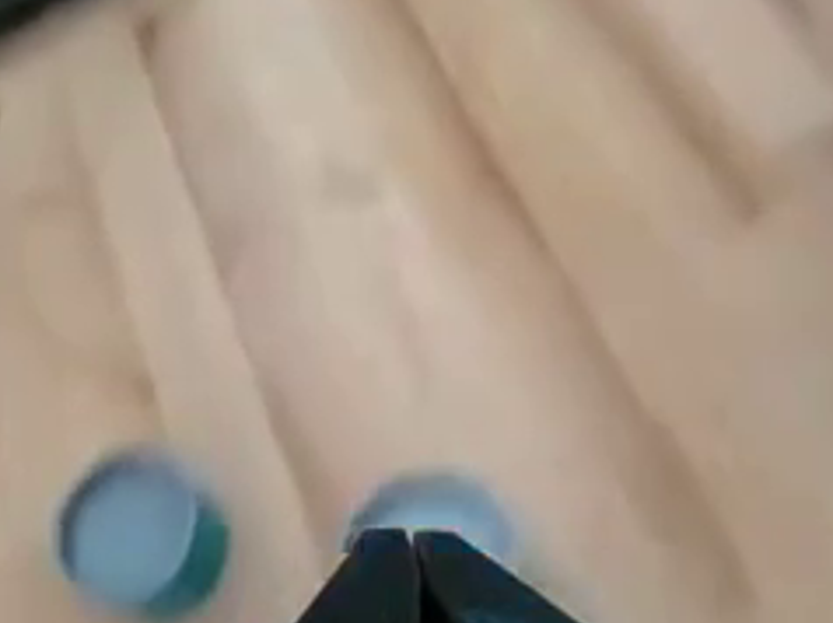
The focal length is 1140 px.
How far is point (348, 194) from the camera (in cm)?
53.0
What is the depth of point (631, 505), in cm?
41.9
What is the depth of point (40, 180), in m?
0.605
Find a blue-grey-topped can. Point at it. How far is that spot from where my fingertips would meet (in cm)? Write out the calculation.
Where the fingertips would meet: at (427, 574), depth ≈ 10.9 cm
Blue-grey-topped can: at (138, 516), depth ≈ 45.7 cm
Ahead = object depth − fingertip depth = 45.7 − 10.9 = 34.8 cm
Right of the fingertips ≈ -8.2 cm
Down from the fingertips ≈ 3.6 cm
Total distance = √(ahead² + right² + down²) = √(34.8² + (-8.2)² + 3.6²) = 35.9 cm
